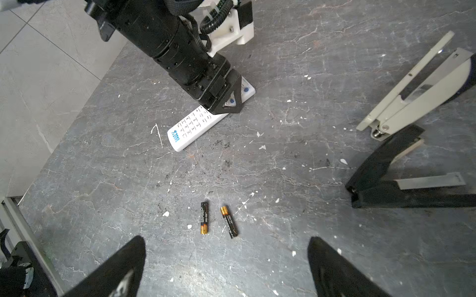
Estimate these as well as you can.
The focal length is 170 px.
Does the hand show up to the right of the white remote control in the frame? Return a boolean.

true

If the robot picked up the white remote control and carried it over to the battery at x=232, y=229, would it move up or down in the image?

down

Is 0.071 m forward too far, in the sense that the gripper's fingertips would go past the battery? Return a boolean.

false

